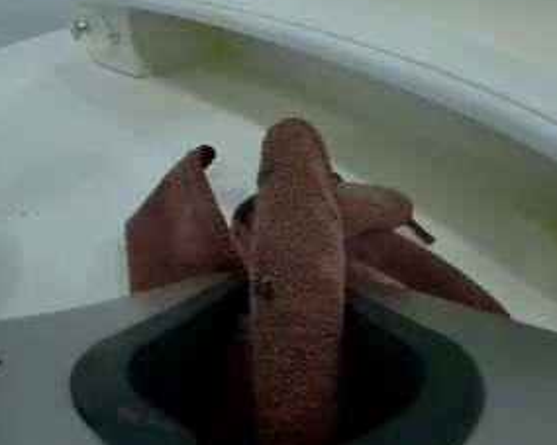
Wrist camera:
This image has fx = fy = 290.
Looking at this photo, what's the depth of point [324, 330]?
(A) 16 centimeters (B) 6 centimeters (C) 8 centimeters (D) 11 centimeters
(C)
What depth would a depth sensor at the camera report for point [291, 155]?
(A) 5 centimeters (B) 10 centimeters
(B)
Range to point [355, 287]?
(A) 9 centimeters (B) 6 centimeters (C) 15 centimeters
(A)
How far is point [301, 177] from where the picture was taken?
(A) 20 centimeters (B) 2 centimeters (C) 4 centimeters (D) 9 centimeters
(D)
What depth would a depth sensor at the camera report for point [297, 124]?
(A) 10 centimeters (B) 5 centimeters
(A)
